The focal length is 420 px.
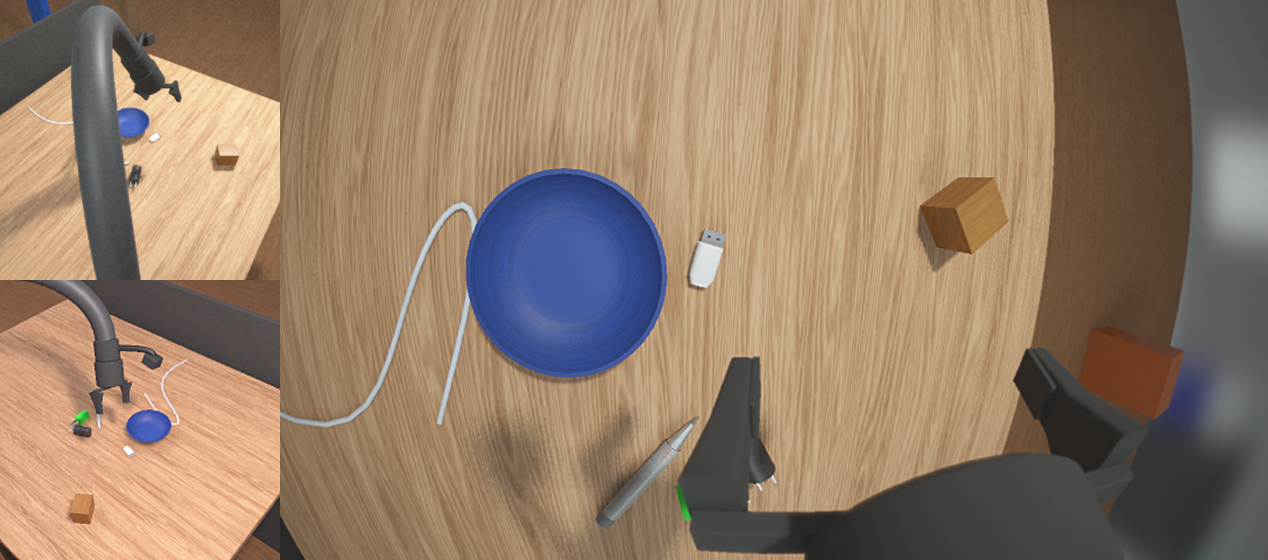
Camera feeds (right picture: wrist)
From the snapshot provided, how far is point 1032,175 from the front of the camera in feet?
1.20

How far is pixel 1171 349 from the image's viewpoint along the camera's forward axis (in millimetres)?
1566

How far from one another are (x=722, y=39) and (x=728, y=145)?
2.96 inches

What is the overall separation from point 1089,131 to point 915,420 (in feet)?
7.24

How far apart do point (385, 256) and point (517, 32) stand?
0.562ft

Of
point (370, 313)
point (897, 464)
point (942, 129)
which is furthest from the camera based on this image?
point (897, 464)

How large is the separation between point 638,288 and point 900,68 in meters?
0.26

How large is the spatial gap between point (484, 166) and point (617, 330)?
0.446 ft

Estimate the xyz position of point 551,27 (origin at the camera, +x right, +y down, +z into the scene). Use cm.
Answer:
(-14.1, -16.1, 20.8)

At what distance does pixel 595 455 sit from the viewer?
0.27 m

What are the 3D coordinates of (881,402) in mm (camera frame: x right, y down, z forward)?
(93, 106, 347)

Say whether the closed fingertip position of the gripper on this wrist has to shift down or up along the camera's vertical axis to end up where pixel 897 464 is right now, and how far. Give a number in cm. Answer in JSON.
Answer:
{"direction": "down", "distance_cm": 15.2}

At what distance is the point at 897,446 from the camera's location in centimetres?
36.7

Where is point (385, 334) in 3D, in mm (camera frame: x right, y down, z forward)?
(-269, 38, 202)

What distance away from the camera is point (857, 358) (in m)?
0.33

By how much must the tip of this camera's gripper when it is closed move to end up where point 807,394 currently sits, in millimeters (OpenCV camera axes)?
(-13, 62, 197)

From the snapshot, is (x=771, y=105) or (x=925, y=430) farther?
(x=925, y=430)

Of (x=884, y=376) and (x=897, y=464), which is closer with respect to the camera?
(x=884, y=376)

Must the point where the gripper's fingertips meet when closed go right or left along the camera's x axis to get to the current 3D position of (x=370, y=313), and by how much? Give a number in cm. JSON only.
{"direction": "left", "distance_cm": 31.8}

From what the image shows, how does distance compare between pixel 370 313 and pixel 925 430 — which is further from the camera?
pixel 925 430

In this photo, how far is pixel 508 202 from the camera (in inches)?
8.05

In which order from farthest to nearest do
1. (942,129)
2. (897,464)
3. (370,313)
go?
(897,464) > (942,129) > (370,313)

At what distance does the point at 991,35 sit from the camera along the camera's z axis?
32.1 centimetres

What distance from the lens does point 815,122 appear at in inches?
11.03

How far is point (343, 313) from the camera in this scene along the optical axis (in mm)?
186

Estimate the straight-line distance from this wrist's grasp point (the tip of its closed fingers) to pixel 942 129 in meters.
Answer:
0.27

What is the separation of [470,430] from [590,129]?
0.23 meters
